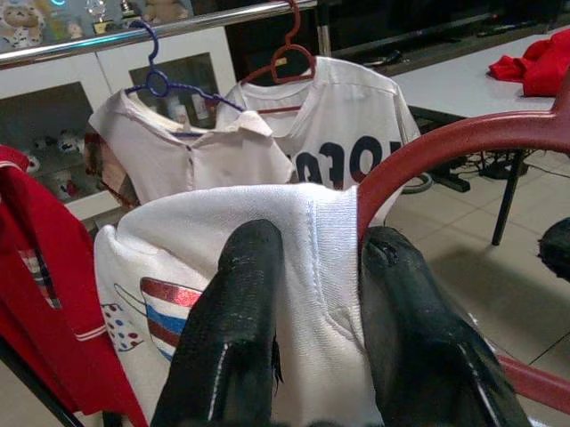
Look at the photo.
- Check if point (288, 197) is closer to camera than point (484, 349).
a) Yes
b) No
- b
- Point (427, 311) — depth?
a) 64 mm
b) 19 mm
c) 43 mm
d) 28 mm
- a
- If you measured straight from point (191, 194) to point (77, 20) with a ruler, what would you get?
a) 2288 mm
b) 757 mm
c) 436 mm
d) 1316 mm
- d
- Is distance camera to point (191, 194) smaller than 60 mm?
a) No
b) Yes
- a
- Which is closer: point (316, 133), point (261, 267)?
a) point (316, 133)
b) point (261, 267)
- b
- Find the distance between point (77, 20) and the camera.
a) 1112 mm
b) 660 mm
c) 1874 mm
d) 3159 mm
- a
